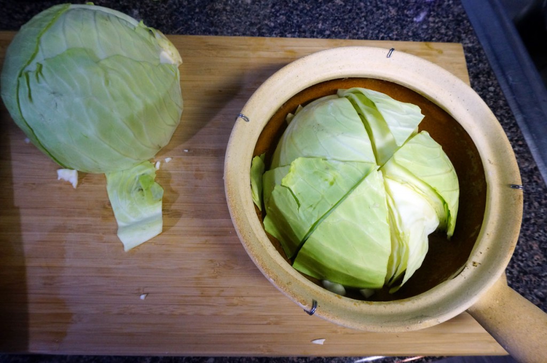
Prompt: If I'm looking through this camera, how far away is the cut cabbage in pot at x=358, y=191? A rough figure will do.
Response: Depth: 31 cm.

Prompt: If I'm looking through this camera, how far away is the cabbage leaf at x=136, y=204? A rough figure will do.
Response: Depth: 38 cm.

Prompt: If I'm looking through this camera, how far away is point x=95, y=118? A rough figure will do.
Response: Depth: 34 cm.

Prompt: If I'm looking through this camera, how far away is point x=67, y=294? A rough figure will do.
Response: Depth: 36 cm.

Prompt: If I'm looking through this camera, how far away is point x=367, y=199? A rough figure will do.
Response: Depth: 31 cm.

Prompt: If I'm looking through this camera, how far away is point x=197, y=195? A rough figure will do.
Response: Depth: 39 cm.

